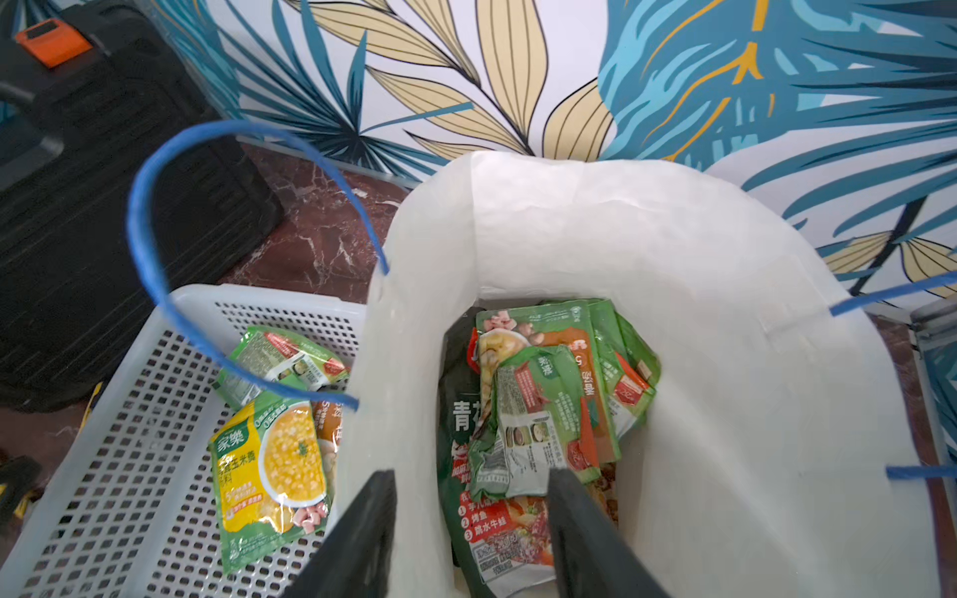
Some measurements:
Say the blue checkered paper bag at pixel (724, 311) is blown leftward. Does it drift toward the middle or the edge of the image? the middle
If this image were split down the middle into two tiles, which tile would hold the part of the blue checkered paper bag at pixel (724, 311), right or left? right
